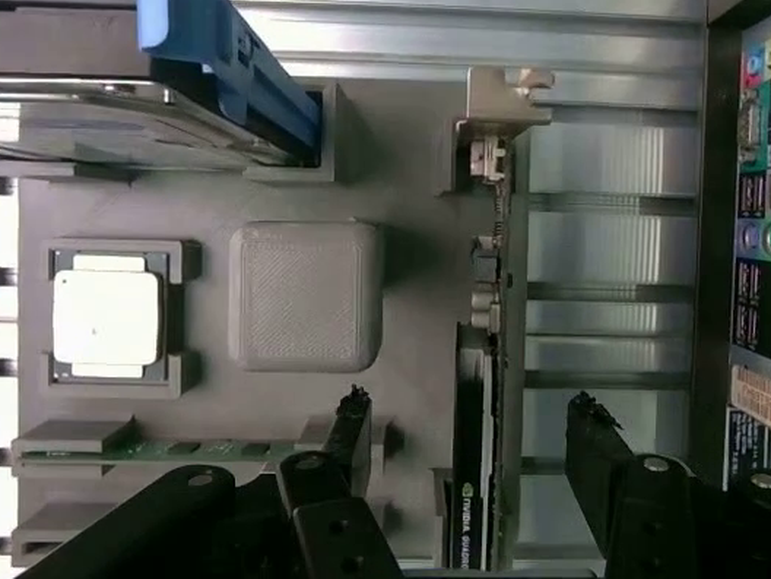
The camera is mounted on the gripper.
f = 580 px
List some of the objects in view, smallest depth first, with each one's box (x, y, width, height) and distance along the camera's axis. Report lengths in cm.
- gray textured square box: [229, 221, 154, 152]; 10.8 cm
- gray component holder tray: [12, 502, 102, 65]; 23.0 cm
- gray component holder tray: [39, 238, 163, 161]; 23.5 cm
- gray component holder tray: [19, 80, 475, 477]; 24.7 cm

